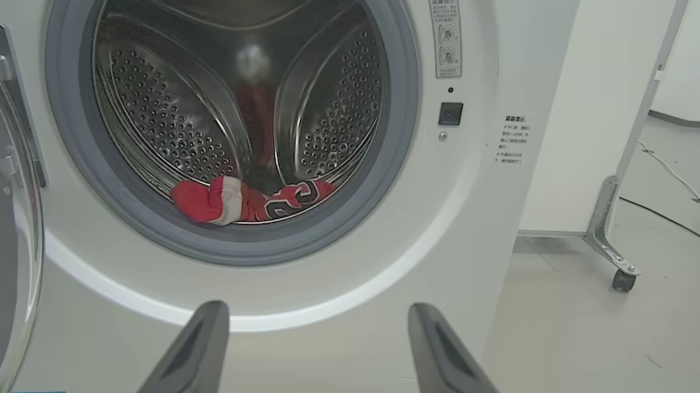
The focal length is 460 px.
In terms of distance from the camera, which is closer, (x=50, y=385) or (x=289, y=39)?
(x=50, y=385)

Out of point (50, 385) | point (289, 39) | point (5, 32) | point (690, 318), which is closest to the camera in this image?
point (5, 32)

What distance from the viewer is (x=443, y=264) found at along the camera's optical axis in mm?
484

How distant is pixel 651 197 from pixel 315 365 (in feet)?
5.55

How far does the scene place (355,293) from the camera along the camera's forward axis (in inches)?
19.35

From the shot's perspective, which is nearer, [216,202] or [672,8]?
[216,202]

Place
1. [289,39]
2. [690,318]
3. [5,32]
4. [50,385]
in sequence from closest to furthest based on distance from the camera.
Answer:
[5,32] → [50,385] → [289,39] → [690,318]

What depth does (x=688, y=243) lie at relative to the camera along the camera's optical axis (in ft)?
4.42

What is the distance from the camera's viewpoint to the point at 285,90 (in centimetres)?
69.8

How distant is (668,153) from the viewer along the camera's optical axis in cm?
234.8

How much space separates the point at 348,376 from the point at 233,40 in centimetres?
48.9

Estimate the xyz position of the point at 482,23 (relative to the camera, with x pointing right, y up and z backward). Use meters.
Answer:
(0.114, 0.147, -0.406)

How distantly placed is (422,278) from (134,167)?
1.073 feet

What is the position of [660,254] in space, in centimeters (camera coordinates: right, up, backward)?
(86.6, -16.5, -126.4)

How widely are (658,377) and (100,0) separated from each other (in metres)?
1.00

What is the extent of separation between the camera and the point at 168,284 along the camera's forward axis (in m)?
0.46

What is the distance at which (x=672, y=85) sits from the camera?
2.94 metres

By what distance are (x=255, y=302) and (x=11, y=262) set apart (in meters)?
0.25

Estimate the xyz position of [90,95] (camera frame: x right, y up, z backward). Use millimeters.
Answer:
(-232, 90, -398)

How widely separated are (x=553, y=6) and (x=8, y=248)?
456 mm

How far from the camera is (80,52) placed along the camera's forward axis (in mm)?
371

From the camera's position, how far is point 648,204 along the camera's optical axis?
5.383ft

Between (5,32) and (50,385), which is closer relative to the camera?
(5,32)
